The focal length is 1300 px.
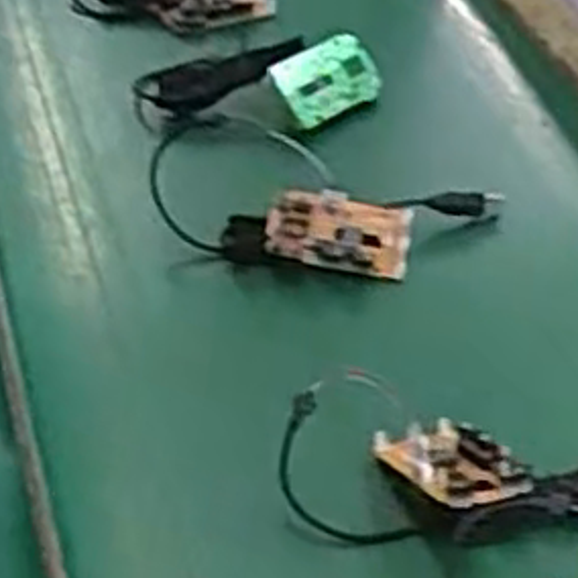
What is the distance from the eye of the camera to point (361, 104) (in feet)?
3.012

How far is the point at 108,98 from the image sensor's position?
0.930 metres

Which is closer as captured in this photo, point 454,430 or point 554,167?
point 454,430

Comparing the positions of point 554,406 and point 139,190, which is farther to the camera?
point 139,190

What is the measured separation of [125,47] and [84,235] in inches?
9.18

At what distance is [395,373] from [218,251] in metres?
0.127

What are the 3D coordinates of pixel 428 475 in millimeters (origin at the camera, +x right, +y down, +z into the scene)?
(63, 85, 586)

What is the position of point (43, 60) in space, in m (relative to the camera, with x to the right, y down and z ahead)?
(-0.179, -0.167, 0.990)

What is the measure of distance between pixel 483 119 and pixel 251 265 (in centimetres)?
29.0

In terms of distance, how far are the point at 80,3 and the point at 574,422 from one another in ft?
1.866

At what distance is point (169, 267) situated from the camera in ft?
2.499

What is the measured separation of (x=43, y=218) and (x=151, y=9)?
0.279m

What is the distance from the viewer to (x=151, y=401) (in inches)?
29.81

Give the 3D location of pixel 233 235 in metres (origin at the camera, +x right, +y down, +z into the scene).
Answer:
(-0.032, -0.031, 0.773)

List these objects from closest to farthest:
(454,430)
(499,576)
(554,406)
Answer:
(499,576) → (454,430) → (554,406)

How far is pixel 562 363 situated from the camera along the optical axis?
2.404 feet

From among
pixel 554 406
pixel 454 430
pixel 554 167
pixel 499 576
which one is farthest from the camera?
pixel 554 167

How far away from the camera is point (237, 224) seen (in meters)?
0.775

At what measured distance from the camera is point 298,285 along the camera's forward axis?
752 mm

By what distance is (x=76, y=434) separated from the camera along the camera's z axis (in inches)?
30.74

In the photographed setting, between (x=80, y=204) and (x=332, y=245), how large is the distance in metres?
0.172

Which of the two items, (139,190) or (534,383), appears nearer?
(534,383)

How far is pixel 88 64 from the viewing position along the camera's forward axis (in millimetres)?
977
